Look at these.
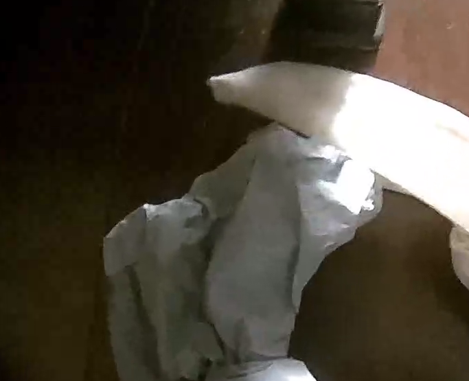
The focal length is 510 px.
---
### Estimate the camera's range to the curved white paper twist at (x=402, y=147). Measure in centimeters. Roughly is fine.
About 15 cm.

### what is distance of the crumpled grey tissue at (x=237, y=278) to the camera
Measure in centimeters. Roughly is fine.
Close to 13 cm.

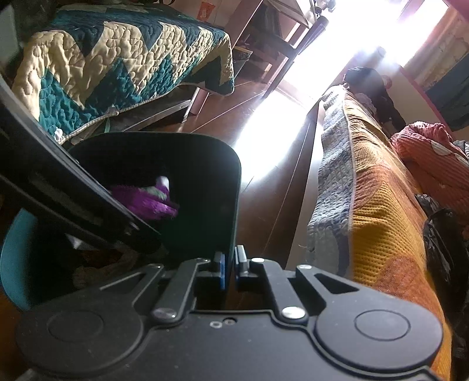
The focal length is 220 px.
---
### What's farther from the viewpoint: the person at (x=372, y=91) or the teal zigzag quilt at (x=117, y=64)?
The person is further away.

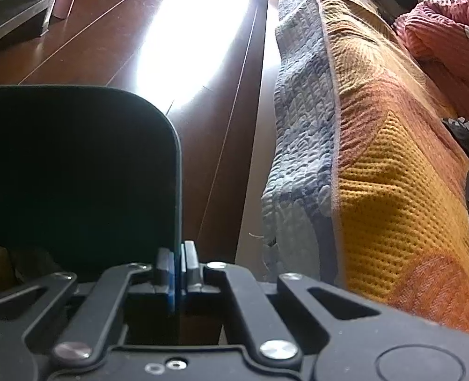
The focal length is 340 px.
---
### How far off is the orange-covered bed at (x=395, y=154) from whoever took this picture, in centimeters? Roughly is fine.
The depth is 25 cm.

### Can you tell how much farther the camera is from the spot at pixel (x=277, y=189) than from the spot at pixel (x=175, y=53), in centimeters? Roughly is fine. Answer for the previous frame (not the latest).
41 cm behind.

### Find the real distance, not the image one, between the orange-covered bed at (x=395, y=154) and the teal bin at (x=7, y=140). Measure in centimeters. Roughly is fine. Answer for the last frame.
Roughly 27 cm.

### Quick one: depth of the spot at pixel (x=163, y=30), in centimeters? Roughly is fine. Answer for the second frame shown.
31 cm or so.

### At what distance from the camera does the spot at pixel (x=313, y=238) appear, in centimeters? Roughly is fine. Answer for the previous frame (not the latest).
It's 31 cm away.

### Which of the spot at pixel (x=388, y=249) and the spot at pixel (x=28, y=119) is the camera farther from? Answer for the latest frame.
That would be the spot at pixel (x=388, y=249).

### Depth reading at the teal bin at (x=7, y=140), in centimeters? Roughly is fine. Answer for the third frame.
The camera is 18 cm from the teal bin at (x=7, y=140).

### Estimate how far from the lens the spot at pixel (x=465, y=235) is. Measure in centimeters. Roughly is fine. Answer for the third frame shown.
Looks like 22 cm.

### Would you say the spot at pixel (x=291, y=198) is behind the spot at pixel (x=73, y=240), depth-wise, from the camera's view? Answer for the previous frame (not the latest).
Yep.

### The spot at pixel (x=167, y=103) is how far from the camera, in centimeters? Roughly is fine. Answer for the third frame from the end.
I'd estimate 19 cm.

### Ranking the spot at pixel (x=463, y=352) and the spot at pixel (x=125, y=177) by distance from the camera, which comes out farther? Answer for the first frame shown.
The spot at pixel (x=125, y=177) is the farther one.

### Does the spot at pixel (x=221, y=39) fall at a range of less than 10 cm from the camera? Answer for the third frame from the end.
Nope.

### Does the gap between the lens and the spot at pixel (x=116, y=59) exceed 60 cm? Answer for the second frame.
Nope.

